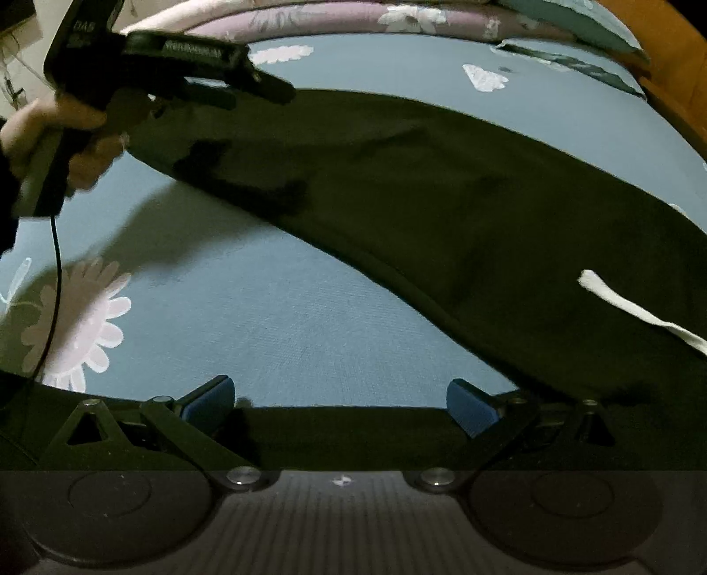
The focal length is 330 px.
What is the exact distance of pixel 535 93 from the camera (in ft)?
1.143

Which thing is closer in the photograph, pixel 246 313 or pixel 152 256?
pixel 246 313

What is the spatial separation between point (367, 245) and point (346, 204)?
0.135 feet

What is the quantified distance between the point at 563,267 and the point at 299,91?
1.155 ft

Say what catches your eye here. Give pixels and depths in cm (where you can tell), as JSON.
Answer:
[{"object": "drawstring", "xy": [640, 313]}, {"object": "garment", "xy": [441, 198], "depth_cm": 21.2}, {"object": "black cable", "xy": [58, 288]}]

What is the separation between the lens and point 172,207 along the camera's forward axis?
249mm

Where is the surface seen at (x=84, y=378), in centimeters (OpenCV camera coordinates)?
(-17.2, 4.9, 16.5)

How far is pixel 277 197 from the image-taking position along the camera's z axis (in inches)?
8.96

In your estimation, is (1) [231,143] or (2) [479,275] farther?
(1) [231,143]

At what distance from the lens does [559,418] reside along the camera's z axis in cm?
7.6

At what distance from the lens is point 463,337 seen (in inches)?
6.19

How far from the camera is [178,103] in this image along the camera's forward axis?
37.0 centimetres

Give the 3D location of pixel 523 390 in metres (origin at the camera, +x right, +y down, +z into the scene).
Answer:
(0.088, 0.041, 0.139)

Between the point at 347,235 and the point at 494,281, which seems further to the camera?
the point at 347,235

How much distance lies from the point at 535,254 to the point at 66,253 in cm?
39.6

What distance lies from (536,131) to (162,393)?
412 mm

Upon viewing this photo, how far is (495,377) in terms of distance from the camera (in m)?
0.146

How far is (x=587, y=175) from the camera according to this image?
22.3 cm
